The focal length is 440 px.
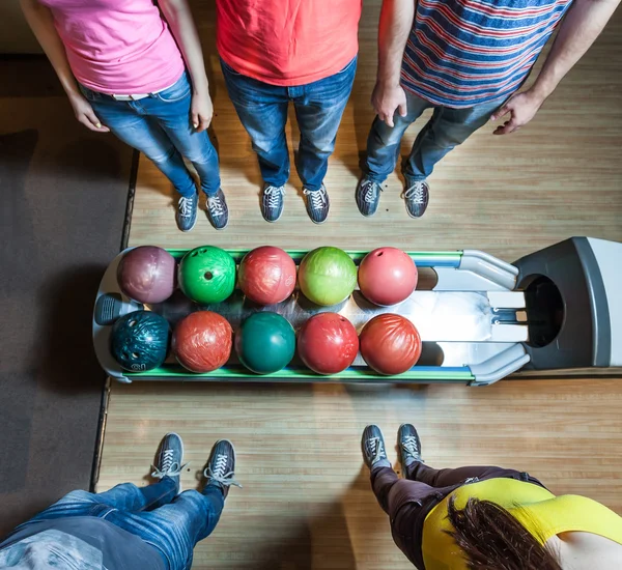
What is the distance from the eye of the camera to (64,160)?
2146mm

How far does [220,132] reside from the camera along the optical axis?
2.15 metres

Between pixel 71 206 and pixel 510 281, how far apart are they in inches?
78.0

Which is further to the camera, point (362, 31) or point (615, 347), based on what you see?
point (362, 31)

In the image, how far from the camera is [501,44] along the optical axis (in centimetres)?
106

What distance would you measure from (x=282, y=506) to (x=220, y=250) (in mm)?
1041

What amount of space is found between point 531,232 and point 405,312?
85 cm

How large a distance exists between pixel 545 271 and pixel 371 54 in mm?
1472

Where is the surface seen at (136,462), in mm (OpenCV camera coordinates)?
(-705, 717, 1757)

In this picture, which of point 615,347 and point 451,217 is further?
point 451,217

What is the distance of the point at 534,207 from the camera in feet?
6.72

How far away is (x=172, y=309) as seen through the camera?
1.58m

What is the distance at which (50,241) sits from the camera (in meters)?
2.04

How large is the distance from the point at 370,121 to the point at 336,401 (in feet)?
4.43

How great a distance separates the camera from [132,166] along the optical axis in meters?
2.12

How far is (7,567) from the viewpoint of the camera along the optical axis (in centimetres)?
76

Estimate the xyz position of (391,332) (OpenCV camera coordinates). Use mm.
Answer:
(256, 150, 1388)

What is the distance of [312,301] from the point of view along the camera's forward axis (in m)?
1.54

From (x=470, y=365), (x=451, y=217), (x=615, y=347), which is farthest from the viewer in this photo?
(x=451, y=217)

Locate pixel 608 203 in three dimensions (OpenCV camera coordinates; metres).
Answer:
(1.40, -0.38, 2.05)

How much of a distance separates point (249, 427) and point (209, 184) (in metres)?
1.03

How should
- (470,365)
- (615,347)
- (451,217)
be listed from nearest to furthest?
(615,347) < (470,365) < (451,217)

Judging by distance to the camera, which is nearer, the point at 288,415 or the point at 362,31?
the point at 288,415
